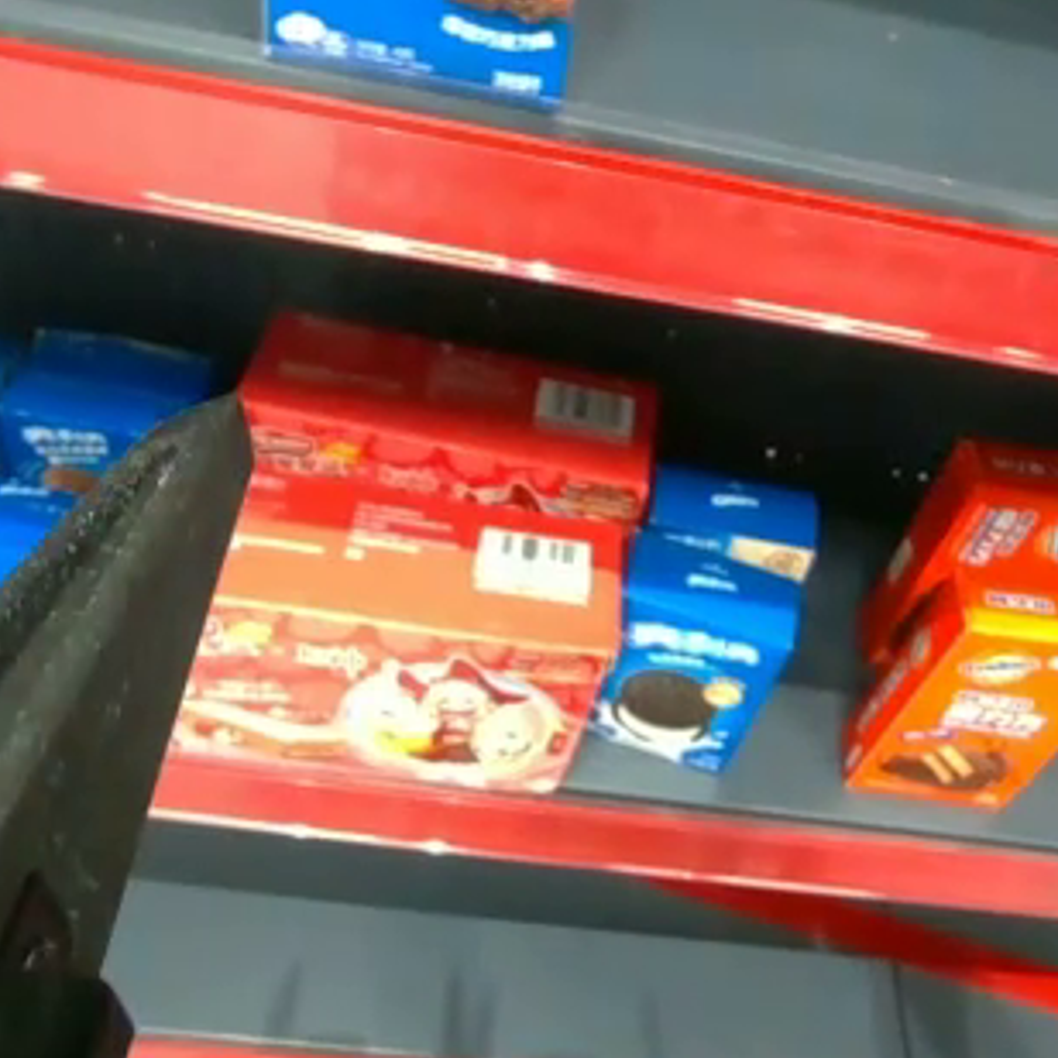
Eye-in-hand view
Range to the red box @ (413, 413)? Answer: 63.8 cm
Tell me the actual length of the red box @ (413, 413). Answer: 23.3 cm
